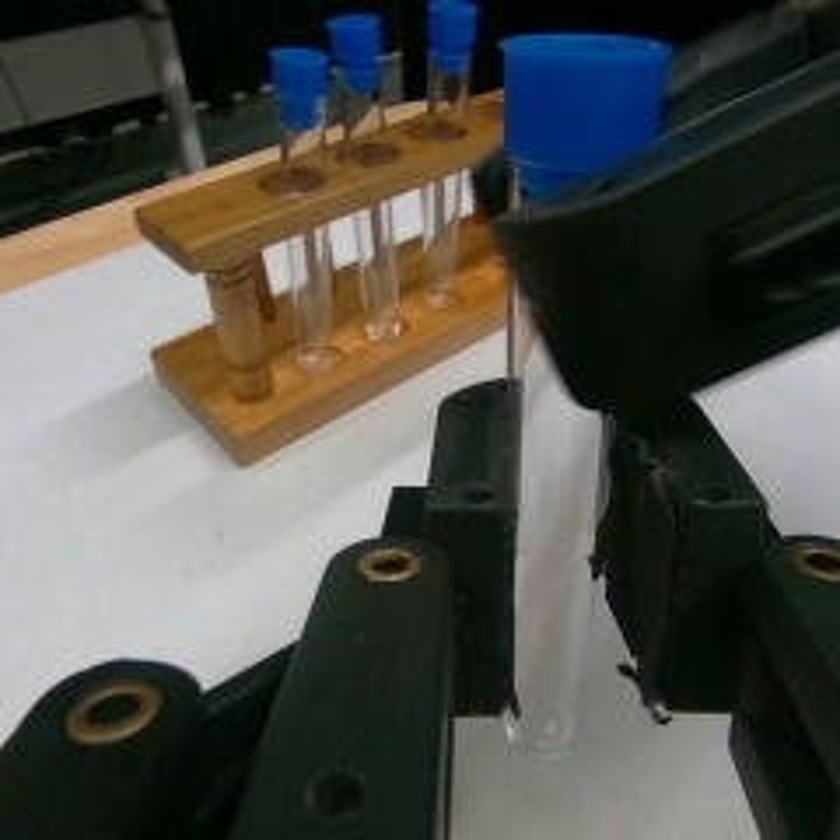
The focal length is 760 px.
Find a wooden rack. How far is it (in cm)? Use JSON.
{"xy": [260, 404], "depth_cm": 27.0}
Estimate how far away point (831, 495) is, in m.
0.26
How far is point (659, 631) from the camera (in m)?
0.08
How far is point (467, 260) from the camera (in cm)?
34.5
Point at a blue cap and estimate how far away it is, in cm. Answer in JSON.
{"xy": [586, 78], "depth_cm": 6.0}
